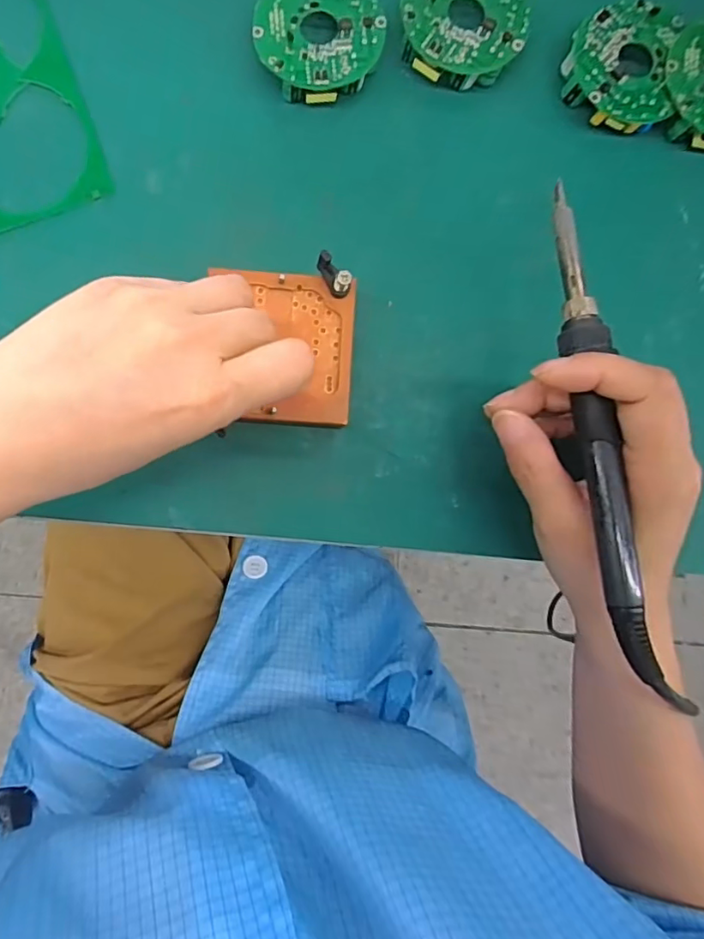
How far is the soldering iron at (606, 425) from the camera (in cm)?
21.9
